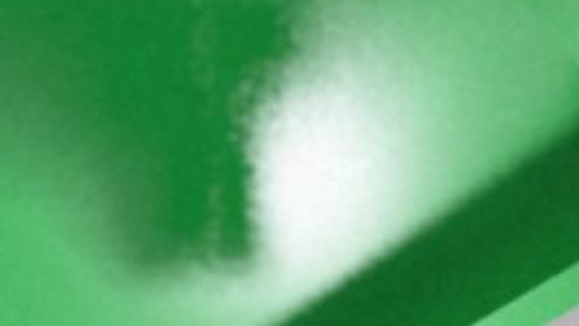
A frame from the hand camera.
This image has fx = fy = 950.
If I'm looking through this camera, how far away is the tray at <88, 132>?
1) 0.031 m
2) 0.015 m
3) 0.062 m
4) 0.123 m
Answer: 4
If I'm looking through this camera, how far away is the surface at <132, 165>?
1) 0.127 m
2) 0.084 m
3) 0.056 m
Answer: 1
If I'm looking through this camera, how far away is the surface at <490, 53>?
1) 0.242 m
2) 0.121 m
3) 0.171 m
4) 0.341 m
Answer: 2
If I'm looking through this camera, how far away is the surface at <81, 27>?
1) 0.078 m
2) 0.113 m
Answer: 2
